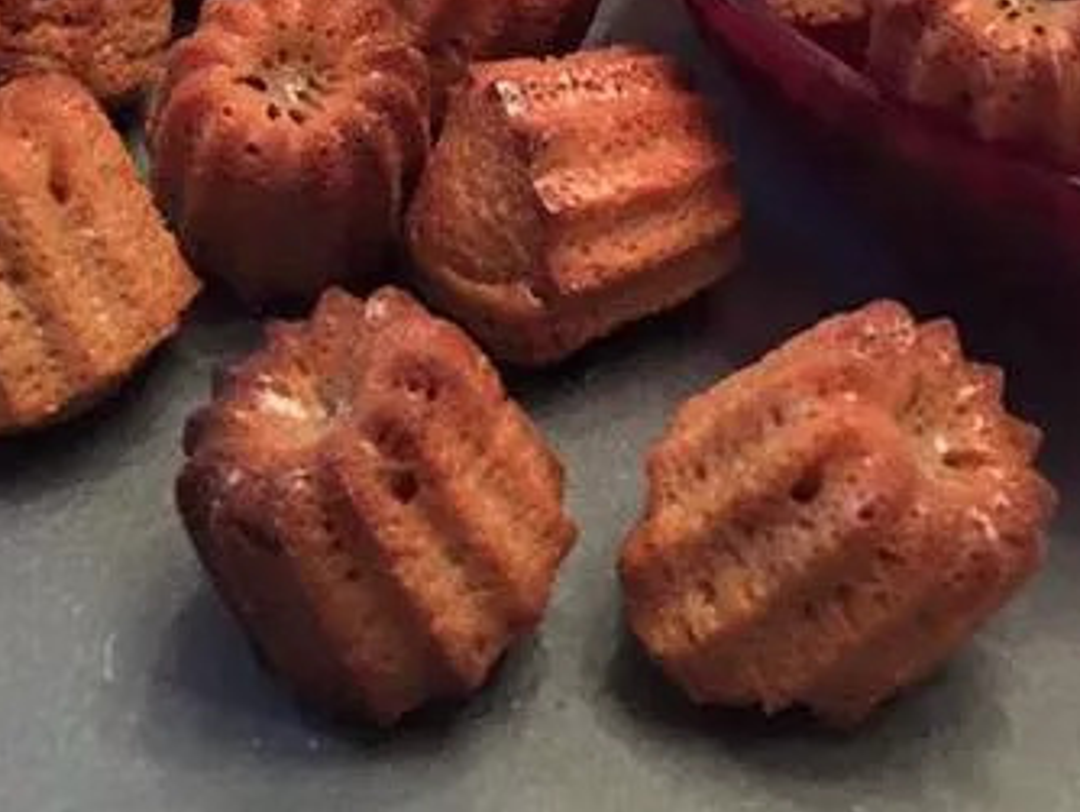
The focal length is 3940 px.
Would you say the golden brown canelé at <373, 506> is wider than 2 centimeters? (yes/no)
Yes
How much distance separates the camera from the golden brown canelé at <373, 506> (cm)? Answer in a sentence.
The golden brown canelé at <373, 506> has a depth from the camera of 34.3 centimeters.
